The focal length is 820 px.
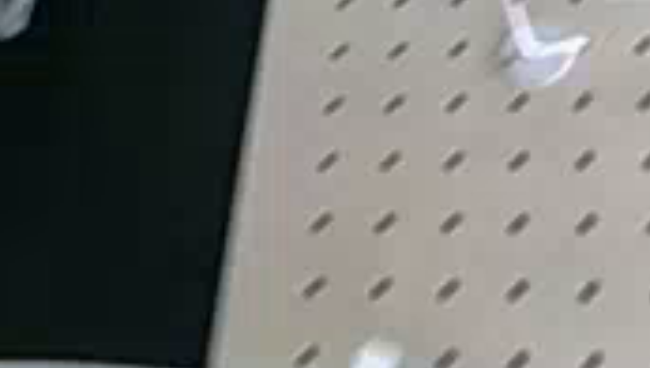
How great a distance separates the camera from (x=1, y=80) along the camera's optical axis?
48.3 centimetres

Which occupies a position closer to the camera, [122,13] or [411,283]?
[411,283]

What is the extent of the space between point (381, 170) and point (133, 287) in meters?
0.136

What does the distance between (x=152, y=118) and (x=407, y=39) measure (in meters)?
0.146

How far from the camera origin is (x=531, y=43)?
0.369 meters

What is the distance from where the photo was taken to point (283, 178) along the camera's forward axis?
380 millimetres

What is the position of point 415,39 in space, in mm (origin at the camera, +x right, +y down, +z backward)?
(44, -70, -389)

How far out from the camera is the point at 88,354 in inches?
15.97

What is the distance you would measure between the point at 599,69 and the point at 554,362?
0.134 metres

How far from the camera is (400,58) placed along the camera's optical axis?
0.387m

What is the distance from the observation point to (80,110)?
0.460m

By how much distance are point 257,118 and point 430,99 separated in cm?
8.3

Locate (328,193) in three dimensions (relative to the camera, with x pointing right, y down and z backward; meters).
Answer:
(0.003, 0.004, -0.372)

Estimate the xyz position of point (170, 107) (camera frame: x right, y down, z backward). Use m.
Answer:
(-0.080, -0.042, -0.445)

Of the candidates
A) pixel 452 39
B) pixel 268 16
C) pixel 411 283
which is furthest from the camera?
pixel 268 16

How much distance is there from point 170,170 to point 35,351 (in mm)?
104

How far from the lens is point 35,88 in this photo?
1.558ft

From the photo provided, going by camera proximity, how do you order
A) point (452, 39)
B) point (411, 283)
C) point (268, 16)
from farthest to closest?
point (268, 16) → point (452, 39) → point (411, 283)

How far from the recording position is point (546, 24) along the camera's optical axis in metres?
0.375

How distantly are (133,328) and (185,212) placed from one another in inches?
2.34

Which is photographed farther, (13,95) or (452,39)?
(13,95)

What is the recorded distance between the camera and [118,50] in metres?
0.469
